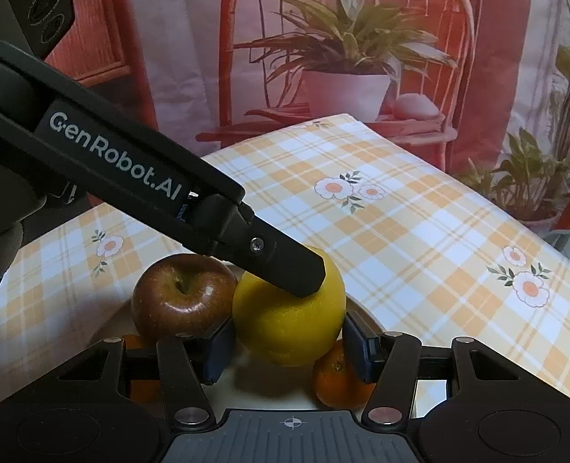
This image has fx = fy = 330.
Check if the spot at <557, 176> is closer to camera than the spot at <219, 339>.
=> No.
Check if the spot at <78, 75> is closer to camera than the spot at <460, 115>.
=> Yes.
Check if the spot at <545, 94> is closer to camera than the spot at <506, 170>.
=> Yes.
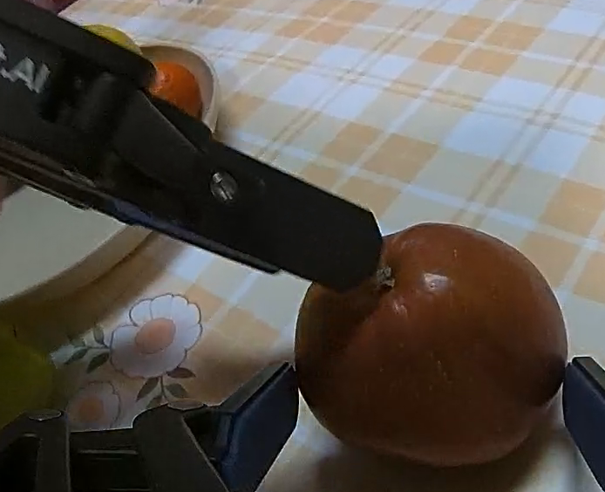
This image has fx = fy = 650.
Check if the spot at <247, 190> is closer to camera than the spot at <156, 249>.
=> Yes.
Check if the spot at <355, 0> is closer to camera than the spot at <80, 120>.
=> No.
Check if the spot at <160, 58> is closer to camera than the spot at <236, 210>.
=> No.
